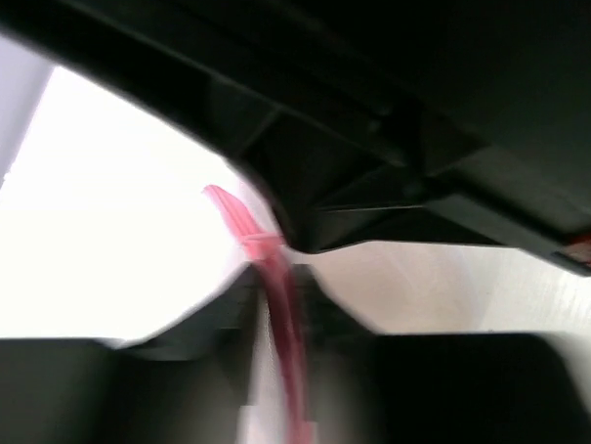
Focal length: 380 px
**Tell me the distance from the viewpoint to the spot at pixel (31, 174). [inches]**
18.5 inches

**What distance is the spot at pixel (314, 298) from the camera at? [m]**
0.100 meters

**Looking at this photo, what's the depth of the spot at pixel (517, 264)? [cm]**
26.3 centimeters

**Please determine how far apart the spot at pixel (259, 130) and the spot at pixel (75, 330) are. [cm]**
42.4 centimeters

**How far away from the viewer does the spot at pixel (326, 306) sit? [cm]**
9.5 centimeters

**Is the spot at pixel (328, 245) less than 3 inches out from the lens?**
No

